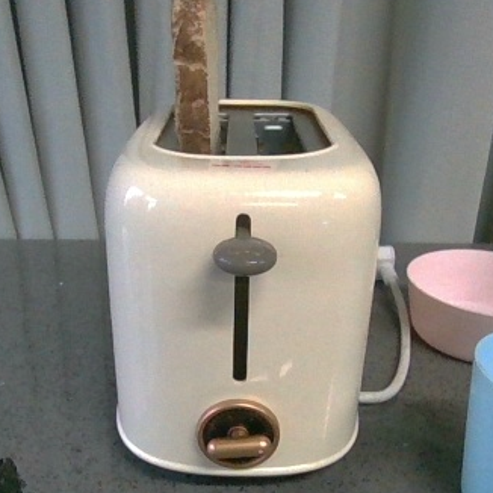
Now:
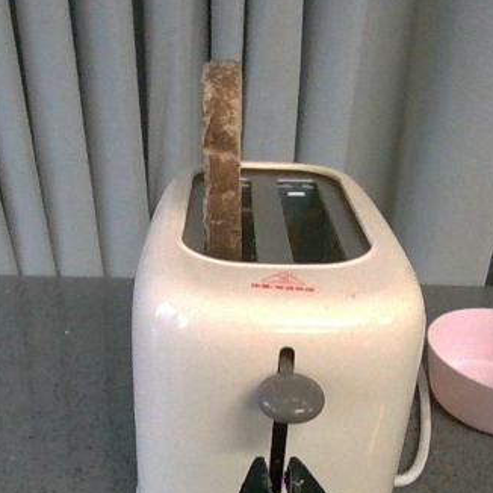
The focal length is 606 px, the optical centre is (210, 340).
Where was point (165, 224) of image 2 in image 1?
[141, 135]
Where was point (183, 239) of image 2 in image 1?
[156, 144]
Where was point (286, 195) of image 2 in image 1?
[263, 128]
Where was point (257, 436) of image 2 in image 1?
[221, 310]
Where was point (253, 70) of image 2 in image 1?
[237, 27]
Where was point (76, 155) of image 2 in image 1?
[70, 115]
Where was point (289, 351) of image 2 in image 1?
[246, 218]
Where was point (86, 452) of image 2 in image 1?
[74, 378]
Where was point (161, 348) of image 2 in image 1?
[128, 226]
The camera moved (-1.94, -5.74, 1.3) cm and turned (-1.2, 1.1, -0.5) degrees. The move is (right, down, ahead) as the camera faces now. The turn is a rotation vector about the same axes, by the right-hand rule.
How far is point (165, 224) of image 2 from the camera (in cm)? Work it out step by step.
Match in image 1: (141, 135)
Lens distortion: small
Corrected for the turn = (141, 135) rotated by (1.2, -1.1, 0.5) degrees = (131, 120)
Shift in y = 120 - 224 = -104 px
Pixels from centre = 120 - 340 = -220 px
Depth = (focal length * move down - pixels from centre * move ahead) / shift = (606 * (-5.74) - (-220) * 1.3) / (-104) = (-3478.44 - (-286)) / (-104) = -3192.44 / (-104) = 30.7 cm
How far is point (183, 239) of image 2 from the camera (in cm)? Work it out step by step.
Match in image 1: (156, 144)
Lens distortion: small
Corrected for the turn = (156, 144) rotated by (1.2, -1.1, 0.5) degrees = (146, 129)
Shift in y = 129 - 239 = -110 px
Pixels from centre = 129 - 340 = -211 px
Depth = (focal length * move down - pixels from centre * move ahead) / shift = (606 * (-5.74) - (-211) * 1.3) / (-110) = (-3478.44 - (-274.3)) / (-110) = -3204.14 / (-110) = 29.1 cm
